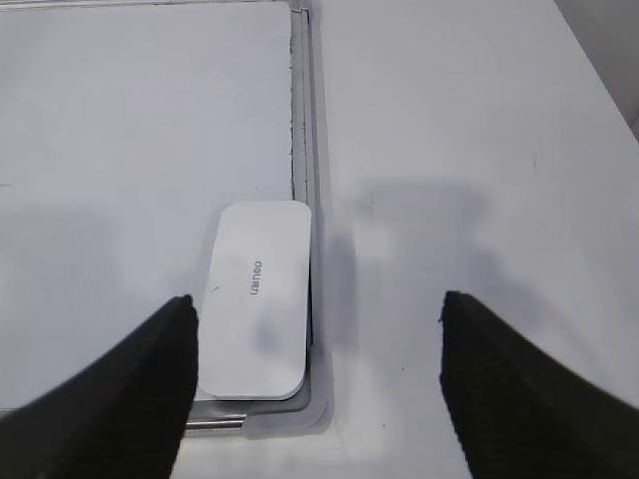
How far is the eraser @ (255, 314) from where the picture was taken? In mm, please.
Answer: 281
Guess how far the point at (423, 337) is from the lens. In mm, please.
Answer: 317
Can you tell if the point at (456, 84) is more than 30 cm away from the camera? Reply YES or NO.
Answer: YES
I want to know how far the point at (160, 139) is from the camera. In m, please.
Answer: 0.414
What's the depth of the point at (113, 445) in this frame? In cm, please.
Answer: 7.6
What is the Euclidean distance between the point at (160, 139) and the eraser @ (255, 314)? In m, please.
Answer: 0.207
